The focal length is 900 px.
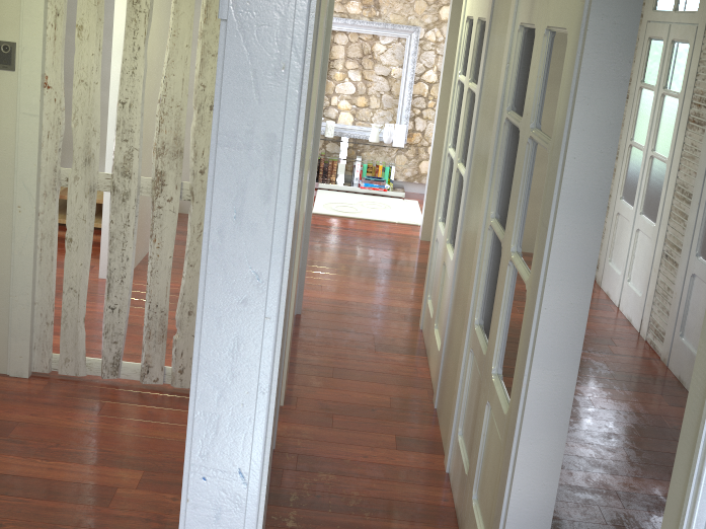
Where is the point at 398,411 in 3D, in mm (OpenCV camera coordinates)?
(228, 737, 4600)

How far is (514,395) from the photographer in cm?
283

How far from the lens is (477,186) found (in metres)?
4.05

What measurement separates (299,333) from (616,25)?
3404mm

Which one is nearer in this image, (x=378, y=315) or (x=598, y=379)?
(x=598, y=379)

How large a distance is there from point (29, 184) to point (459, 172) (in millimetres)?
2215

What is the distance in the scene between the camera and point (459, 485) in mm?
3746

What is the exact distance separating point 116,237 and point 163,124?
0.60 meters

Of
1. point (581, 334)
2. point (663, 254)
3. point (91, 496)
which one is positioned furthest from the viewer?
point (663, 254)

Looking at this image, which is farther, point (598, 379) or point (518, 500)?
point (598, 379)

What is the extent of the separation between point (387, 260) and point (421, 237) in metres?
0.84

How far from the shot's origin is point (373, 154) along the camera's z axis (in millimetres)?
9768

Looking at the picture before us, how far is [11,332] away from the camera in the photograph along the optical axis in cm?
439

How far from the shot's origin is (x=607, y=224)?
714 centimetres

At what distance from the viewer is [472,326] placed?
3813 millimetres

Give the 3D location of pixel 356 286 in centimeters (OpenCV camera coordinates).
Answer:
(2, 15, 647)

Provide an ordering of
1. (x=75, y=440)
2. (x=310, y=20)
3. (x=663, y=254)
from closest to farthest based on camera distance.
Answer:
(x=310, y=20) → (x=75, y=440) → (x=663, y=254)

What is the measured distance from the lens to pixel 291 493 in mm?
3759

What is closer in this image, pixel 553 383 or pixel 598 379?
pixel 553 383

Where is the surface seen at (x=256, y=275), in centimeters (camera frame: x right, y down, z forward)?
(-14, 2, 134)

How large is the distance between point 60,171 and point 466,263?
6.46 feet

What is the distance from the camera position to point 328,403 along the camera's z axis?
4591 mm

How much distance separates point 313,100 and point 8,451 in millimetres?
1998
